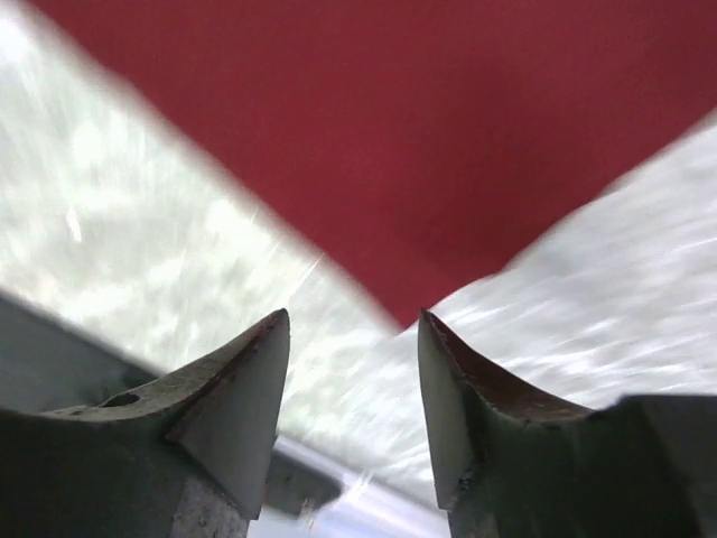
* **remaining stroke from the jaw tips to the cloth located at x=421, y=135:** 99mm.
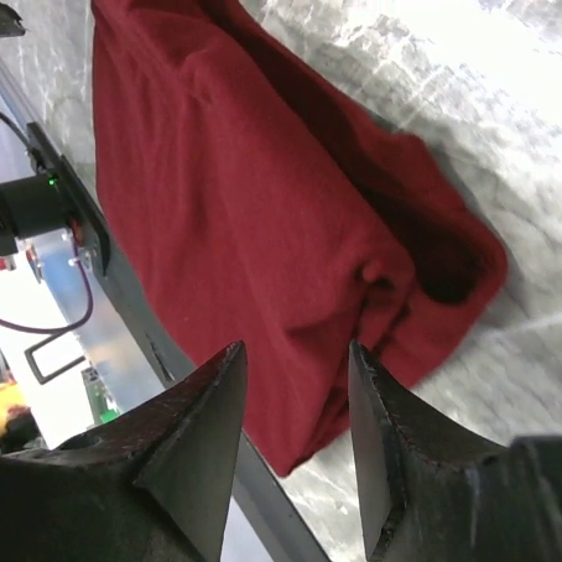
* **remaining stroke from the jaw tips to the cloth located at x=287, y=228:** 36mm.
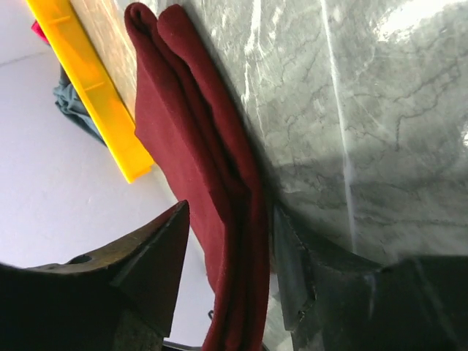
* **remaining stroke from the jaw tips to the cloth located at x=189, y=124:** 20mm.
